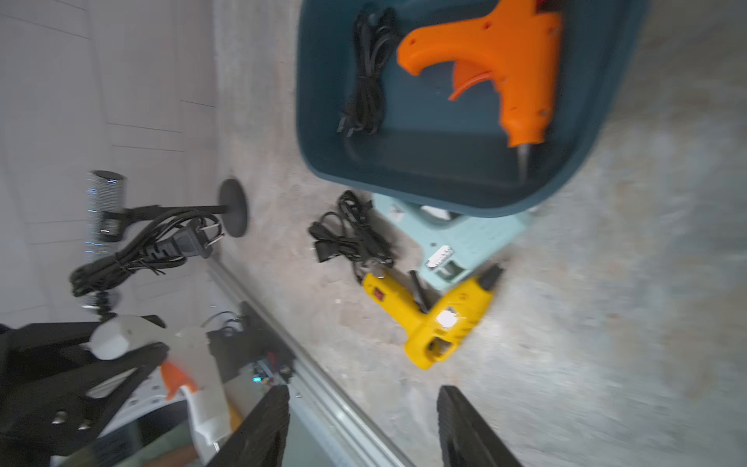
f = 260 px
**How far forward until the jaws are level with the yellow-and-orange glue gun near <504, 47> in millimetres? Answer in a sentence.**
Looking down the gripper's axis, the fingertips are behind the yellow-and-orange glue gun near <504, 47> by 142 mm.

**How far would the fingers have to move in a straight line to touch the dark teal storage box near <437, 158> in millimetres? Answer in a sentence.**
The dark teal storage box sits 208 mm from the gripper's fingertips.

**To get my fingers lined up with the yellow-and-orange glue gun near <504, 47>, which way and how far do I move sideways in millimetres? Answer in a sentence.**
The horizontal offset in the image from the tool tip to the yellow-and-orange glue gun near <504, 47> is 90 mm right.

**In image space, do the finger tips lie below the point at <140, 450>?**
No.

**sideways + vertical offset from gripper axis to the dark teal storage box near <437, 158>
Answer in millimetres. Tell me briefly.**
Move the gripper 68 mm right and 48 mm up.

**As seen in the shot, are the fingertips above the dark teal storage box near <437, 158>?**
No.

